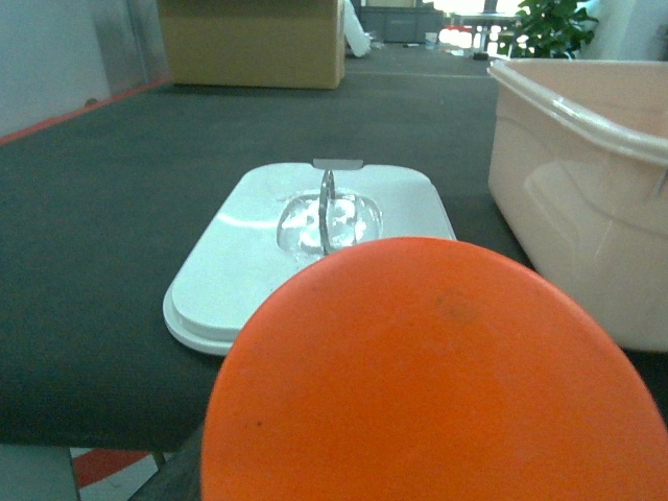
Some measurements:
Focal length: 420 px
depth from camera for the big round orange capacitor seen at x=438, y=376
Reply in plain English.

Maybe 6.5 cm.

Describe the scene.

A large, round orange object fills the foreground, in front of a flat white item with rounded corners and a clear piece on it, all on a dark surface. A pale pinkish-beige bin stands on the right and a tan box is further back on the left. Beyond them is a bright indoor area with some greenery.

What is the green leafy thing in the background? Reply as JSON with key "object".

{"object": "plant"}

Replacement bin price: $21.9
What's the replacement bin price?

The replacement bin price is $21.9.

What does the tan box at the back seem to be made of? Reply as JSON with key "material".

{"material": "cardboard"}

